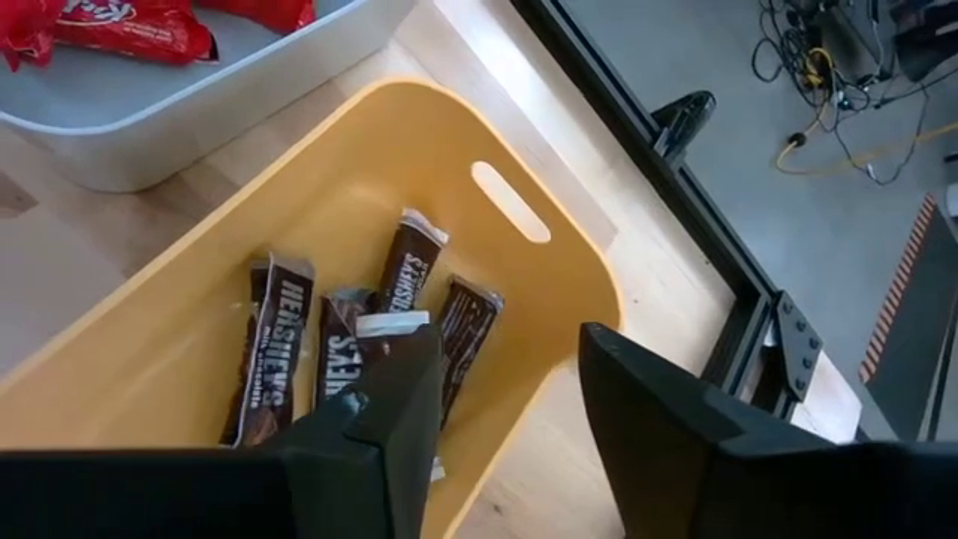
Q1. The red candy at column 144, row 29 is fixed in place; which horizontal direction should the dark brown candy bar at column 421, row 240 be shifted to reach it?
A1. left

Q2. In the image, should the dark brown candy bar move up or down to reach the red candy?
A2. up

